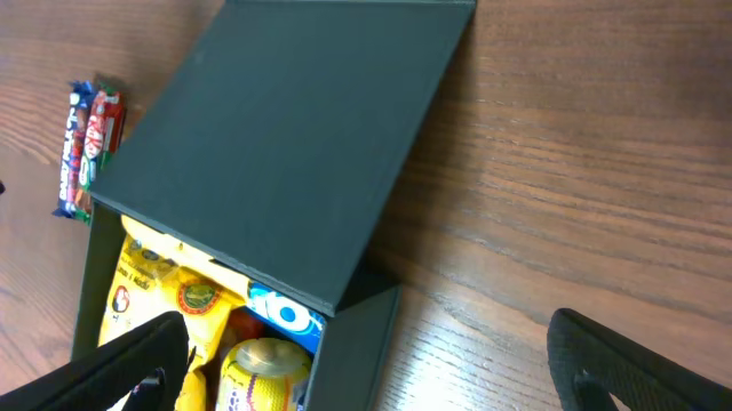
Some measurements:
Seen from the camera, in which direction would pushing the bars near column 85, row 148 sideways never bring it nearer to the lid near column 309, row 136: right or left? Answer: Left
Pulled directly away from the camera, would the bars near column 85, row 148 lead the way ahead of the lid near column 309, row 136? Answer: Yes
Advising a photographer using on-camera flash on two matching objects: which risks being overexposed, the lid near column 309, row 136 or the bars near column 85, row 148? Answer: The lid
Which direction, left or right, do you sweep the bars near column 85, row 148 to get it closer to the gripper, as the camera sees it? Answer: Right
